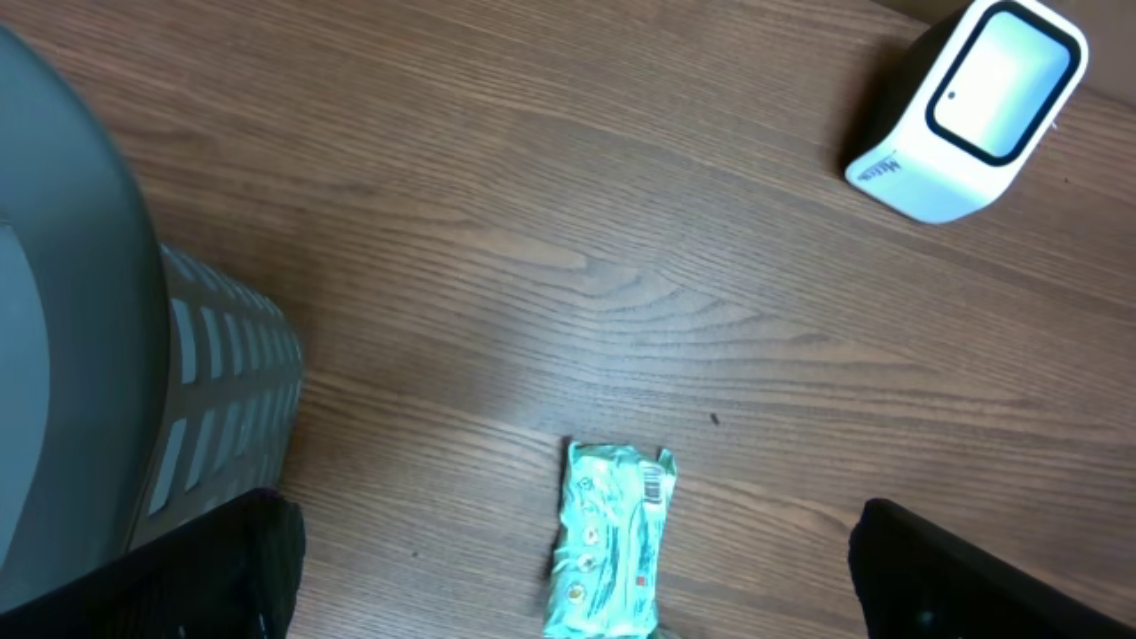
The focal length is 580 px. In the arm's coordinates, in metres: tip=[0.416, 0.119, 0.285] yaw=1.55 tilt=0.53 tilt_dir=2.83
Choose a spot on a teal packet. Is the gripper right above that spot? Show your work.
Teal packet: at (616, 481)
Going straight down, the gripper lands at: (494, 392)
Gap right in the image ≈ 0.078 m
Gap up in the image ≈ -0.055 m
Image right, in the arm's axes = (cos(yaw), sin(yaw)) = (cos(1.55), sin(1.55)) = (0.021, 1.000)
Image up, in the arm's axes = (-sin(yaw), cos(yaw)) = (-1.000, 0.021)
Move = gap right * image right + gap up * image up = 0.078 * (0.021, 1.000) + (-0.055) * (-1.000, 0.021) = (0.057, 0.077) m
New position = tip + move = (0.416, 0.119) + (0.057, 0.077) = (0.473, 0.196) m
Length of the move = sqrt(0.057^2 + 0.077^2) = 0.096 m
Lined up (within 0.02 m)? 0.096 >= 0.02, so no
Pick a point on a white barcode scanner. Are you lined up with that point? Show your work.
White barcode scanner: at (991, 70)
Going straight down, the gripper lands at: (494, 392)
Gap right in the image ≈ 0.300 m
Gap up in the image ≈ 0.207 m
Image right, in the arm's axes = (cos(yaw), sin(yaw)) = (cos(1.55), sin(1.55)) = (0.021, 1.000)
Image up, in the arm's axes = (-sin(yaw), cos(yaw)) = (-1.000, 0.021)
Move = gap right * image right + gap up * image up = 0.300 * (0.021, 1.000) + 0.207 * (-1.000, 0.021) = (-0.201, 0.304) m
New position = tip + move = (0.416, 0.119) + (-0.201, 0.304) = (0.215, 0.423) m
Length of the move = sqrt((-0.201)^2 + 0.304^2) = 0.364 m
Lined up (within 0.02 m)? 0.364 >= 0.02, so no
